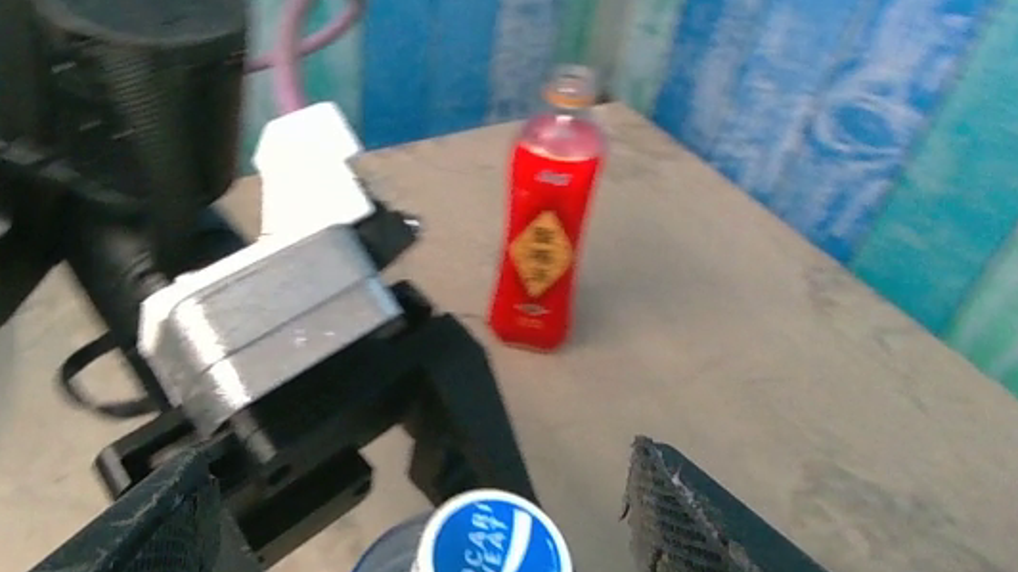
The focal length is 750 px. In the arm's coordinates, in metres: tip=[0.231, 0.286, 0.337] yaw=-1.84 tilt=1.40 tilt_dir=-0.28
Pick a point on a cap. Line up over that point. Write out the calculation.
Cap: at (494, 571)
Spot straight below the gripper: below the picture
Error right in the picture ≈ 0.016 m
Error up in the picture ≈ 0.016 m
Picture right, in the arm's axes = (cos(yaw), sin(yaw)) = (cos(-1.84), sin(-1.84)) = (-0.266, -0.964)
Picture up, in the arm's axes = (-sin(yaw), cos(yaw)) = (0.964, -0.266)
Move = error right × picture right + error up × picture up = 0.016 × (-0.266, -0.964) + 0.016 × (0.964, -0.266) = (0.011, -0.020) m
New position = tip + move = (0.231, 0.286) + (0.011, -0.020) = (0.242, 0.266) m
Distance to move = √(0.011² + (-0.020)²) = 0.023 m
Lined up to begin with (within 0.02 m)? 0.023 ≥ 0.02, so no
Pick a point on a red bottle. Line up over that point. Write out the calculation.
Red bottle: at (550, 245)
Spot straight below the gripper: below the picture
Error right in the picture ≈ 0.098 m
Error up in the picture ≈ 0.337 m
Picture right, in the arm's axes = (cos(yaw), sin(yaw)) = (cos(-1.84), sin(-1.84)) = (-0.266, -0.964)
Picture up, in the arm's axes = (-sin(yaw), cos(yaw)) = (0.964, -0.266)
Move = error right × picture right + error up × picture up = 0.098 × (-0.266, -0.964) + 0.337 × (0.964, -0.266) = (0.299, -0.184) m
New position = tip + move = (0.231, 0.286) + (0.299, -0.184) = (0.530, 0.102) m
Distance to move = √(0.299² + (-0.184)²) = 0.351 m
Lined up to begin with (within 0.02 m)? 0.351 ≥ 0.02, so no
